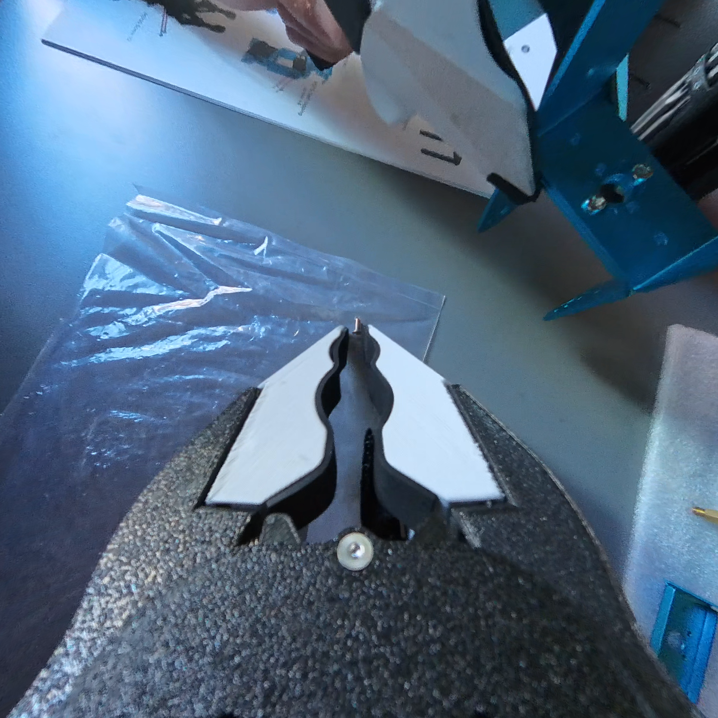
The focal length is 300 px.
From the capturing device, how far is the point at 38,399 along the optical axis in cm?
14.3

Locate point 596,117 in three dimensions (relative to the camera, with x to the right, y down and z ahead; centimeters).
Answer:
(6.8, -6.9, 8.6)

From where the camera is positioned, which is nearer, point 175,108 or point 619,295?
point 619,295

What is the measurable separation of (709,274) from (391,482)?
229mm

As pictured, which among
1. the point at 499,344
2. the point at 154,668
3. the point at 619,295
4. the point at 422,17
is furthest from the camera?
the point at 499,344

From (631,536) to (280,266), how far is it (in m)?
0.220

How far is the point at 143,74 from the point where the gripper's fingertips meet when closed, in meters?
0.196

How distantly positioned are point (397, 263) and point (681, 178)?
0.455 feet

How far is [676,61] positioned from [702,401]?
21.5 cm

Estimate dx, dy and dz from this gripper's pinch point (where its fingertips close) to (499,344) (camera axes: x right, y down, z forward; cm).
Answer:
(7.5, 0.8, 0.7)

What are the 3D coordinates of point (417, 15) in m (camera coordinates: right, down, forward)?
(0.014, -0.081, 0.071)

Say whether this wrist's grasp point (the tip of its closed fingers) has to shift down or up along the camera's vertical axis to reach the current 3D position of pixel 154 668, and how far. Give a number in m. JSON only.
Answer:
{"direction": "down", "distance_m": 0.056}

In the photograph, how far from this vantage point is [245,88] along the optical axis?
176mm

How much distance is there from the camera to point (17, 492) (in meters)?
0.136

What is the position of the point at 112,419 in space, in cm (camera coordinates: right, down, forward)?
(-11.7, 2.9, 14.3)

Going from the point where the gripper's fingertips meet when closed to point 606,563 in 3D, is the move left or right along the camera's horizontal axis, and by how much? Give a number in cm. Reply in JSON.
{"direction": "right", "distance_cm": 4.5}

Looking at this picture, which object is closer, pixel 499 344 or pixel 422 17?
pixel 422 17

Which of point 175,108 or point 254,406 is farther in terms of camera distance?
point 175,108

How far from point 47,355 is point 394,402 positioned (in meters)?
0.173

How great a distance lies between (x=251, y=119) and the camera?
6.85 inches

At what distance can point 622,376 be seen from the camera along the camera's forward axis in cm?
15.9

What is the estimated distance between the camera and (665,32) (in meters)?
0.195

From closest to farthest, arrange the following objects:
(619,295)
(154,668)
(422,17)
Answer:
1. (154,668)
2. (422,17)
3. (619,295)

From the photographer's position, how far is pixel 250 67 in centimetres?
17.9

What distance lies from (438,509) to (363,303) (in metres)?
0.115

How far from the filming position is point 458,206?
17.1 cm

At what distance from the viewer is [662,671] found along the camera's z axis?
0.042 m
